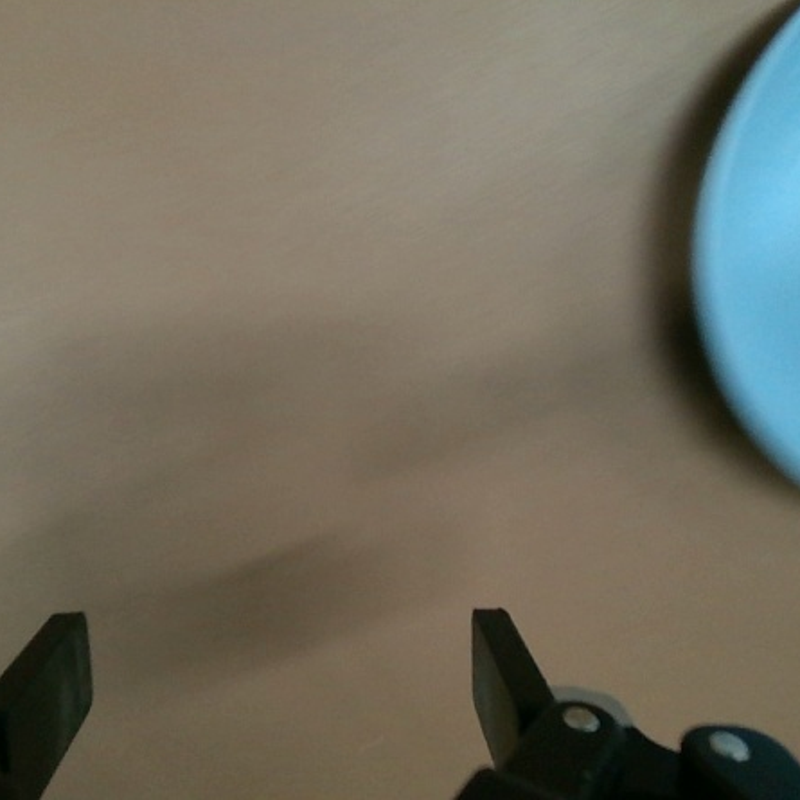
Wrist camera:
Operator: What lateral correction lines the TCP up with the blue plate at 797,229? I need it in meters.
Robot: 0.172 meters to the right
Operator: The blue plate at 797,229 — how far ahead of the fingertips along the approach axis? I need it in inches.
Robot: approx. 3.2 inches
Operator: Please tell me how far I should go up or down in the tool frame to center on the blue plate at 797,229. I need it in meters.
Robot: 0.099 meters up
